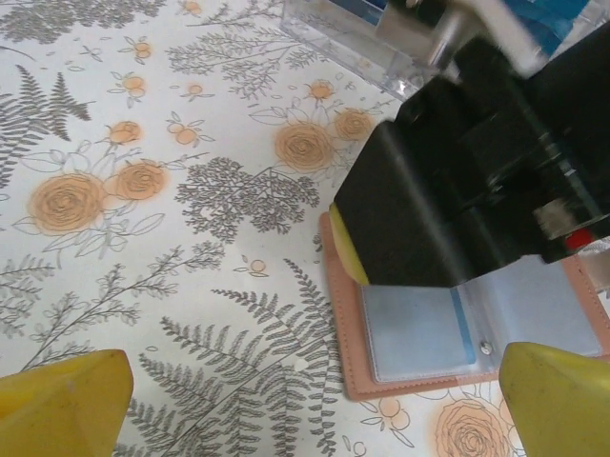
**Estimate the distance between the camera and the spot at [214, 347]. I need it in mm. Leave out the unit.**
188

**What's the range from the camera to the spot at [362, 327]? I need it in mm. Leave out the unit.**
198

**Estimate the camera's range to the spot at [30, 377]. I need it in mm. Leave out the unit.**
76

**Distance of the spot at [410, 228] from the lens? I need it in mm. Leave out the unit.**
121

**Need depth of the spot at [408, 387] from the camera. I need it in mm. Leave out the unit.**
188

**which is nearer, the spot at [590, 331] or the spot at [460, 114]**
spot at [460, 114]

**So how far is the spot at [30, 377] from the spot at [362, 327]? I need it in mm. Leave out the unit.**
151

